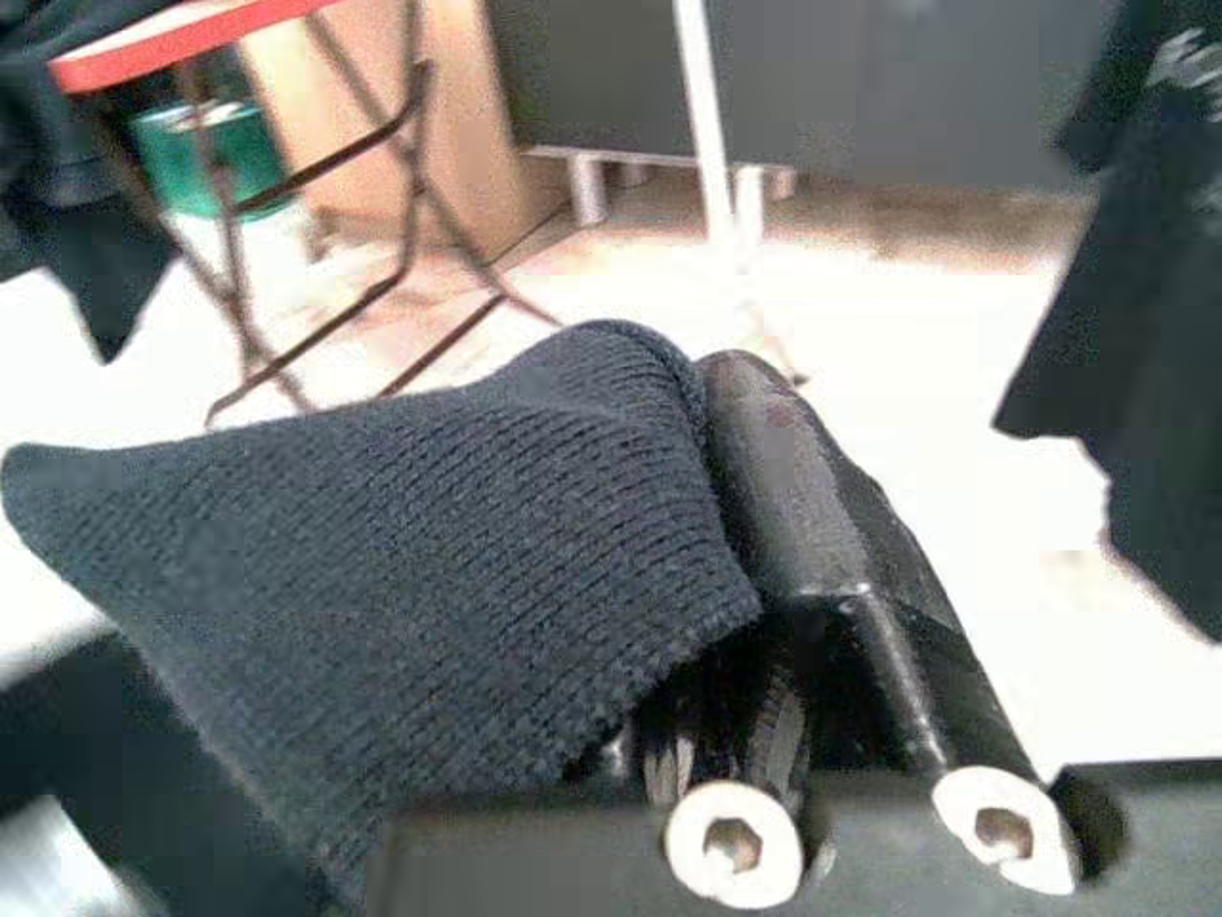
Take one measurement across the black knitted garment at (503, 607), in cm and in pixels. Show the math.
True size ≈ 4.5 cm
Edge pixels: (163, 680), (732, 558)
Apparent size = √((732 − 163)² + (680 − 558)²) = 582 px
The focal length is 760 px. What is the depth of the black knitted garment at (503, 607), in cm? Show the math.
Depth = focal length × true size / apparent size = 760 × 4.5 / 582 = 5.9 cm
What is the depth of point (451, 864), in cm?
4.9
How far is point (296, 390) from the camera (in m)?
0.915
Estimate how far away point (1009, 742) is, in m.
0.064
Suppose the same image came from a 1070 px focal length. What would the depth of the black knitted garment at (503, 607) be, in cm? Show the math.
Depth = focal length × true size / apparent size = 1070 × 4.5 / 582 = 8.3 cm
